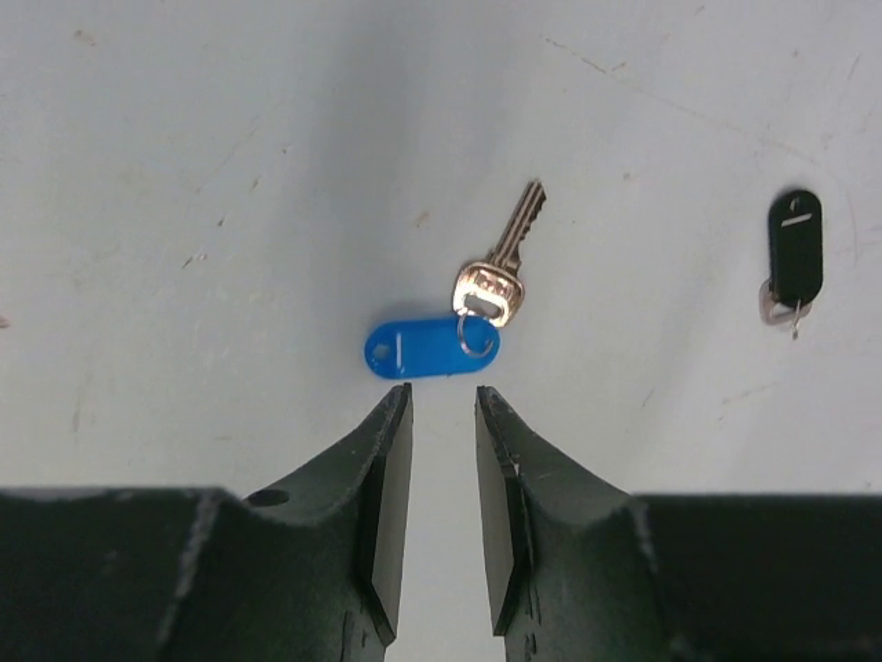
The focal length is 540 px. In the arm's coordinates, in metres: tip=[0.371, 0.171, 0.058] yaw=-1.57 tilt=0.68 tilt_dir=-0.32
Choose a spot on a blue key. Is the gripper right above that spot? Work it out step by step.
Blue key: pixel (438, 345)
Where the gripper would land: (414, 352)
Gap right in the image ≈ 0.009 m
Gap up in the image ≈ 0.002 m
Image right, in the arm's axes = (cos(yaw), sin(yaw)) = (cos(-1.57), sin(-1.57)) = (0.001, -1.000)
Image up, in the arm's axes = (-sin(yaw), cos(yaw)) = (1.000, 0.001)
Move = gap right * image right + gap up * image up = 0.009 * (0.001, -1.000) + 0.002 * (1.000, 0.001) = (0.002, -0.009) m
Target = tip + move = (0.371, 0.171) + (0.002, -0.009) = (0.373, 0.162) m
Distance to move = sqrt(0.002^2 + (-0.009)^2) = 0.009 m
Lined up (within 0.02 m)? 0.009 < 0.02, so yes
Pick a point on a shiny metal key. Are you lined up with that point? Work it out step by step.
Shiny metal key: pixel (488, 290)
Where the gripper would land: (414, 352)
Gap right in the image ≈ 0.029 m
Gap up in the image ≈ 0.020 m
Image right, in the arm's axes = (cos(yaw), sin(yaw)) = (cos(-1.57), sin(-1.57)) = (0.001, -1.000)
Image up, in the arm's axes = (-sin(yaw), cos(yaw)) = (1.000, 0.001)
Move = gap right * image right + gap up * image up = 0.029 * (0.001, -1.000) + 0.020 * (1.000, 0.001) = (0.020, -0.029) m
Target = tip + move = (0.371, 0.171) + (0.020, -0.029) = (0.391, 0.142) m
Distance to move = sqrt(0.020^2 + (-0.029)^2) = 0.035 m
Lined up (within 0.02 m)? 0.035 >= 0.02, so no
